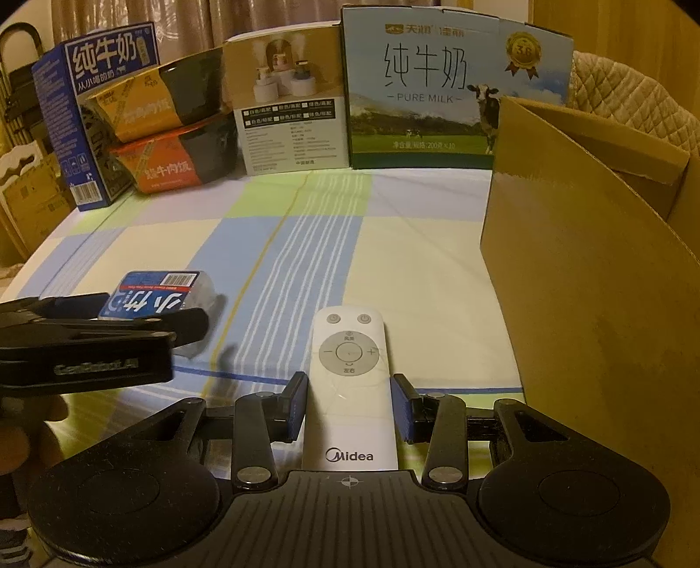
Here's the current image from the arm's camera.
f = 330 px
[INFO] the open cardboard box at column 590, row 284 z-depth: 97 millimetres.
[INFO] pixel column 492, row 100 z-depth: 292 millimetres.
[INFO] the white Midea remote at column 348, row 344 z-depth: 149 millimetres.
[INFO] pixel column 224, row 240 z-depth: 283 millimetres.
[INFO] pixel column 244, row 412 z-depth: 83 millimetres.
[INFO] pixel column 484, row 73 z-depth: 269 millimetres.
